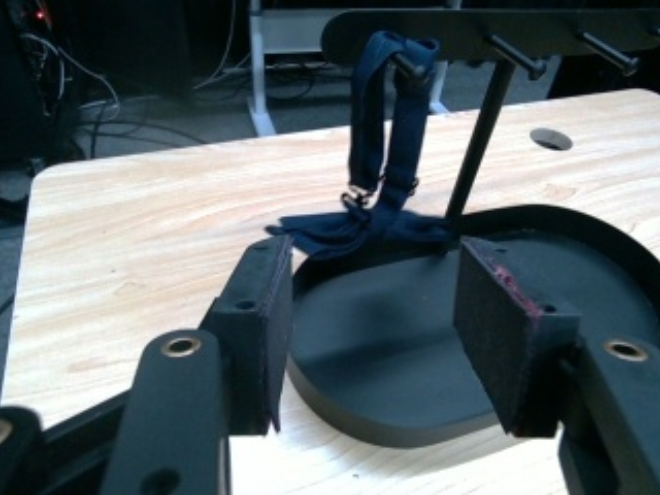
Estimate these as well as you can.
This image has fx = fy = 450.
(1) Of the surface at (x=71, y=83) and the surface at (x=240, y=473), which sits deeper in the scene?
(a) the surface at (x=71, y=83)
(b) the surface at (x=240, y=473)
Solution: a
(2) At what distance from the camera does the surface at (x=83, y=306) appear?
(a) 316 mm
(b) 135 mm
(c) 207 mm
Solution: a
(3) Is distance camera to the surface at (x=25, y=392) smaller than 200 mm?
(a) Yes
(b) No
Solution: b
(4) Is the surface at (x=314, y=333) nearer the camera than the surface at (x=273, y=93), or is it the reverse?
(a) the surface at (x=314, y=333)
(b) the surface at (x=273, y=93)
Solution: a
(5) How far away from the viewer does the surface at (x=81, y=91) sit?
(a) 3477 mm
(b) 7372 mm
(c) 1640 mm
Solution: c
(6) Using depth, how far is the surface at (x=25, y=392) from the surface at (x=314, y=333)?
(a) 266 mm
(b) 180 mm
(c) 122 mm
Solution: b
